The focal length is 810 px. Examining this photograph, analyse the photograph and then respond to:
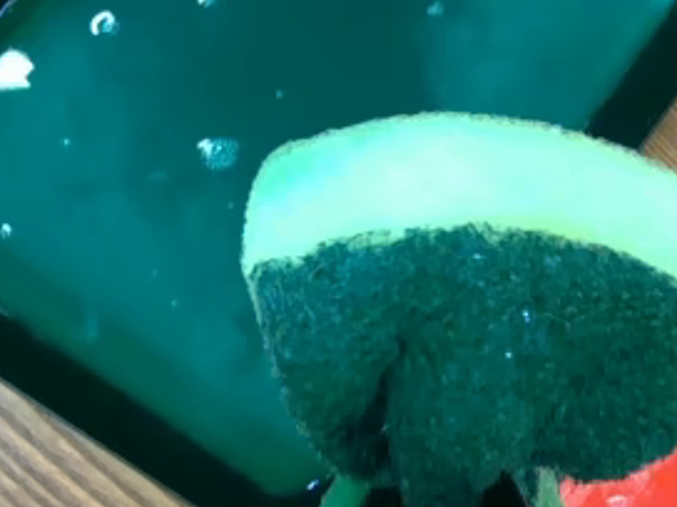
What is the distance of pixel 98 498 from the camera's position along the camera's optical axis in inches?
10.63

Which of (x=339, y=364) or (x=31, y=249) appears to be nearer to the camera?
(x=339, y=364)

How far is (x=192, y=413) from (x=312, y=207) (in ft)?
0.699

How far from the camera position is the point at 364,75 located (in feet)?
0.906

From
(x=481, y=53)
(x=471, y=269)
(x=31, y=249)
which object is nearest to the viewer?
(x=471, y=269)

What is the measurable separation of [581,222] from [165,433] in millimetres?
221

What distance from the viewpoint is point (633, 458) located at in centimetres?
8.1

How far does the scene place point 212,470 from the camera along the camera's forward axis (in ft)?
0.876

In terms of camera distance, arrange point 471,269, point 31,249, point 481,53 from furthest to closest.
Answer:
point 481,53, point 31,249, point 471,269

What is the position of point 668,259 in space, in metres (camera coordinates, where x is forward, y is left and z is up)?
(0.067, -0.029, -0.001)

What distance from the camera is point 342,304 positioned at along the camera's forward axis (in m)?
0.070

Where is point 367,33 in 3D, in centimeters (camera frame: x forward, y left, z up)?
(27.6, -1.0, 7.5)

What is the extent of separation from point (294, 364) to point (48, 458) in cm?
21.6

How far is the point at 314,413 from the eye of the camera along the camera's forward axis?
3.13 inches

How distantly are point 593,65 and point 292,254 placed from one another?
0.254 m

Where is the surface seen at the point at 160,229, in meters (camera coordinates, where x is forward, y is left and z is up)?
(0.267, 0.055, 0.008)

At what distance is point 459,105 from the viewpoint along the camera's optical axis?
11.11 inches

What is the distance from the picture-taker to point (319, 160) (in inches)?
2.92

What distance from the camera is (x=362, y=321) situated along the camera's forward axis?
7.2 cm

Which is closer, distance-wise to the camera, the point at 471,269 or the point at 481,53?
the point at 471,269

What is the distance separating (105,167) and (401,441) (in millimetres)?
206

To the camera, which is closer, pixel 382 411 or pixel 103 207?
pixel 382 411
